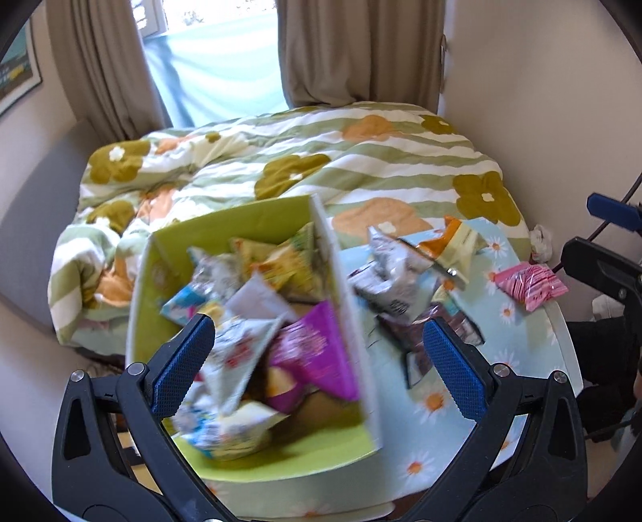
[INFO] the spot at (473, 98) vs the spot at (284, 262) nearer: spot at (284, 262)
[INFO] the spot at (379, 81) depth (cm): 120.8
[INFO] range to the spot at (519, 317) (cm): 36.0
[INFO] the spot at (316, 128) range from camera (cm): 107.4
